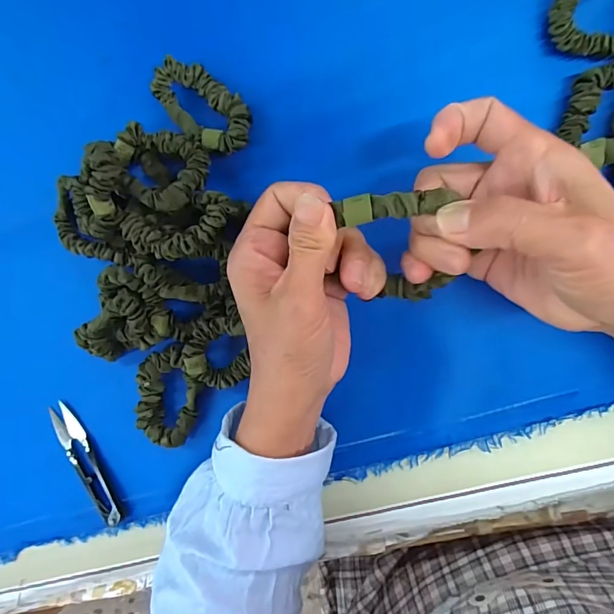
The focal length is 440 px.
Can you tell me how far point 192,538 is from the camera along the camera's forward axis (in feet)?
0.874

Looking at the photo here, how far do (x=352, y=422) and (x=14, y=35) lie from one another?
0.492m

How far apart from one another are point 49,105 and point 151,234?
1.039 feet

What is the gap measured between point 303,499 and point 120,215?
0.216 m

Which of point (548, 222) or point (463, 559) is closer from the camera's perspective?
point (548, 222)

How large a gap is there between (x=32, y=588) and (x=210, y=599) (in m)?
0.188

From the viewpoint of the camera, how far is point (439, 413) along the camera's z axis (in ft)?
0.988

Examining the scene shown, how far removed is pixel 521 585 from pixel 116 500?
28.5cm

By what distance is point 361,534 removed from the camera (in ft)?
1.008

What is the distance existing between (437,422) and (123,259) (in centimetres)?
24.6

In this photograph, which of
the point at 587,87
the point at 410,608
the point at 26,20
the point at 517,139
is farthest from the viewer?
the point at 26,20

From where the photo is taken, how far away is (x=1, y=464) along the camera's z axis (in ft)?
1.419

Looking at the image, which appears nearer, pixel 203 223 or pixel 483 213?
pixel 483 213

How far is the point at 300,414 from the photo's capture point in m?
0.240

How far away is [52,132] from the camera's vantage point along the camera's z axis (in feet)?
1.594

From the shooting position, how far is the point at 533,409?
291mm

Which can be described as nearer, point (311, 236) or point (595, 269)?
point (595, 269)

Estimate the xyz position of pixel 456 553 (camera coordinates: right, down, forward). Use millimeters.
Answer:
(122, 200, 353)

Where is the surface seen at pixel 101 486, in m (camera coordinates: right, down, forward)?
(-0.160, 0.140, 0.338)

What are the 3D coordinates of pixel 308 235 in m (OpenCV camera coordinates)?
(0.001, -0.036, 0.217)

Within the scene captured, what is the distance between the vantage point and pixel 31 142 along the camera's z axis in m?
0.472

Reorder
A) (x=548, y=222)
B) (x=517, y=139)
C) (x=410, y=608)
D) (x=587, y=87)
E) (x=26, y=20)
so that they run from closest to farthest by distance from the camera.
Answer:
(x=548, y=222) < (x=517, y=139) < (x=587, y=87) < (x=410, y=608) < (x=26, y=20)

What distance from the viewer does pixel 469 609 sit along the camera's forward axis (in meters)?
0.253
